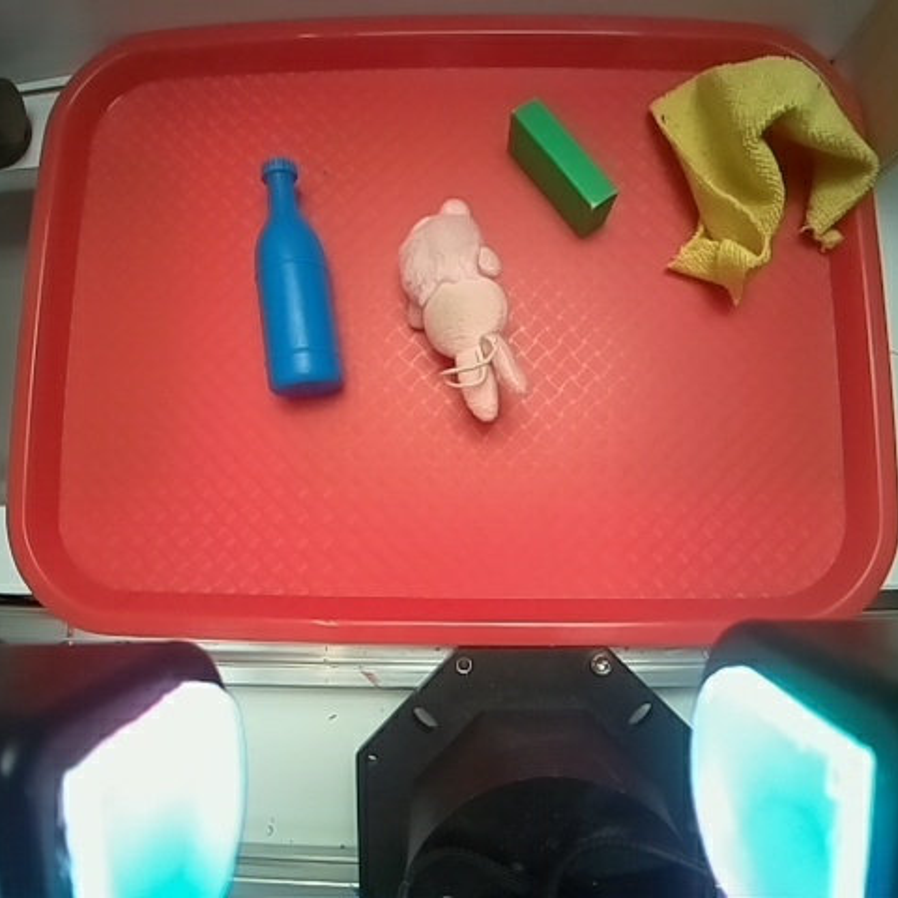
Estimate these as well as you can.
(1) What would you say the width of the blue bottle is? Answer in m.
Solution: 0.033m
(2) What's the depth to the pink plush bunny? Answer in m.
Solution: 0.257m
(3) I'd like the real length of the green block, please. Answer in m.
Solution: 0.066m
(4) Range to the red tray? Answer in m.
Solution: 0.289m
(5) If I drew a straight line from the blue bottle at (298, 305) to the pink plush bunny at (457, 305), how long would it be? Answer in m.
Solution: 0.071m
